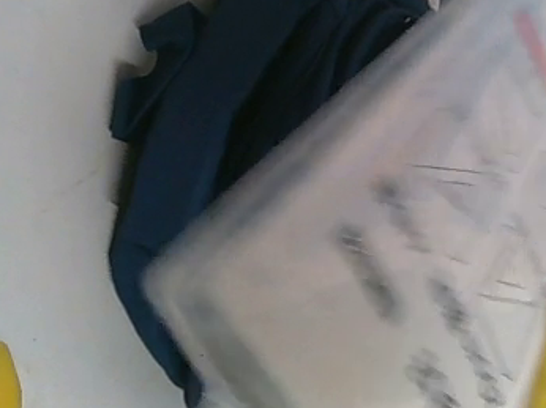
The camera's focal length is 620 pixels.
The z-distance from the camera to the spot at x=190, y=21 is 11.0 in.
Looking through the camera, the spot at x=354, y=237 is about 4.0 in away.
Of the spot at x=160, y=60 and the spot at x=404, y=202, nearest the camera position is the spot at x=404, y=202.
Along the camera's viewing axis, the spot at x=127, y=7 is 10.7 in out.
Measured from the camera, the spot at x=505, y=120 is 5.5 in away.
In camera coordinates, the spot at x=139, y=144 has a depth of 11.8 in.
